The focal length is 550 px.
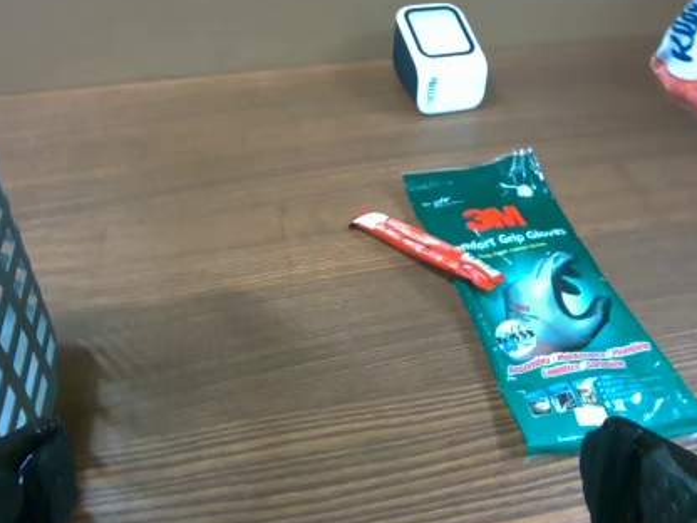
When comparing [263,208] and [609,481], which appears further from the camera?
[263,208]

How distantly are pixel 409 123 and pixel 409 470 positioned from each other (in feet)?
1.364

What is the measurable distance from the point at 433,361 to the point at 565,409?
0.318ft

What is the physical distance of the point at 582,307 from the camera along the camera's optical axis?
43.5cm

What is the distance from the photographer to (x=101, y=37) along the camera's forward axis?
0.647m

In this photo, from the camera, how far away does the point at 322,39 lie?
2.348 ft

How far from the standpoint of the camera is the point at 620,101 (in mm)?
692

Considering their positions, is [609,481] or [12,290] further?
[12,290]

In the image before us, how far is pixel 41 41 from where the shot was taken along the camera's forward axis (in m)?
0.632

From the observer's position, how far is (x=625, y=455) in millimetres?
89

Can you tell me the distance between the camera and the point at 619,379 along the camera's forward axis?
0.386 metres

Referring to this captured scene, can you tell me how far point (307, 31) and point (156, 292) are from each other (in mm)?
427

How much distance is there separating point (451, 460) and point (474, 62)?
0.456 metres

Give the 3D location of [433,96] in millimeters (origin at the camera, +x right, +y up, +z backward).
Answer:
(100, 195, -640)

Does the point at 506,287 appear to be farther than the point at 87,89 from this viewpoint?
No

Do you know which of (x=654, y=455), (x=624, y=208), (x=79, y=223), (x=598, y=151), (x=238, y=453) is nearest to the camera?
(x=654, y=455)

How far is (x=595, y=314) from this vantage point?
0.432 meters

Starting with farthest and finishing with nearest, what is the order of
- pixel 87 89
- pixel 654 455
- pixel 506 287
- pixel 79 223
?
pixel 87 89, pixel 79 223, pixel 506 287, pixel 654 455

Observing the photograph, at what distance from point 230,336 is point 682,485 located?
376mm

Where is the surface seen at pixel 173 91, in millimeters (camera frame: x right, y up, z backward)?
(-220, 214, -675)

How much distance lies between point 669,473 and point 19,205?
0.582 meters

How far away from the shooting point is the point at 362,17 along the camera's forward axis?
27.92 inches

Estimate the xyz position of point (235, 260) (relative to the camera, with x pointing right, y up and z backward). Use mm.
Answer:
(-100, 1, -480)
